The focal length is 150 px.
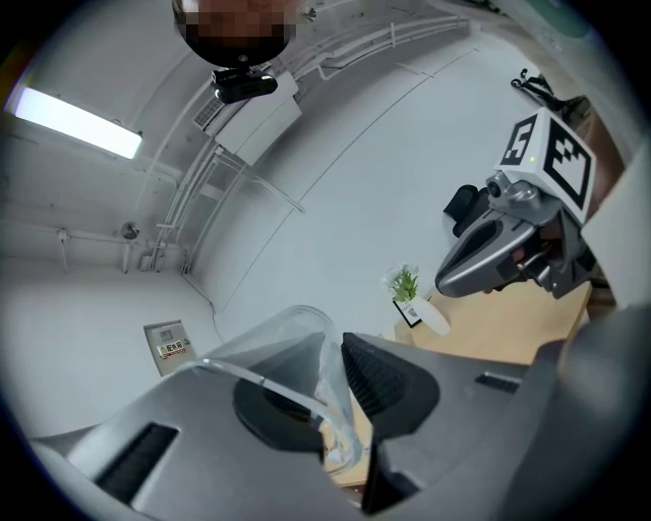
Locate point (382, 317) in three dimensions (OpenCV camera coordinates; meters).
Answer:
(0.409, 0.419, 1.061)

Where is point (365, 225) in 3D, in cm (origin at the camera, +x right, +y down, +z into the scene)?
(29.0, -27.5, 113.2)

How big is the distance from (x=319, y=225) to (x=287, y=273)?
0.499 metres

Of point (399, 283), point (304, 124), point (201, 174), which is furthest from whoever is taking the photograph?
point (304, 124)

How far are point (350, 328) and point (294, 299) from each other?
1.715ft

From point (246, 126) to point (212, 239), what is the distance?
1334 millimetres

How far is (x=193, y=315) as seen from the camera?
1.351m

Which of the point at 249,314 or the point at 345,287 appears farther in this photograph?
the point at 249,314

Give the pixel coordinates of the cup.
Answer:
[289,352]

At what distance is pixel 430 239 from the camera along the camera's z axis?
97.5 centimetres

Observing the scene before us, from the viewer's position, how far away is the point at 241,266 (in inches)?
58.06

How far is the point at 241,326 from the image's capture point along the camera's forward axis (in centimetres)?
146.1

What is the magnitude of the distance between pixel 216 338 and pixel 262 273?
0.969m

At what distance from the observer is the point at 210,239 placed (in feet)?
5.421

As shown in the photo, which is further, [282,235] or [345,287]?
[282,235]

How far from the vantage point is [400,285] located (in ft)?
1.744

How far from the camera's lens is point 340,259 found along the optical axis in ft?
3.875

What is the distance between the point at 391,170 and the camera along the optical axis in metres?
1.081
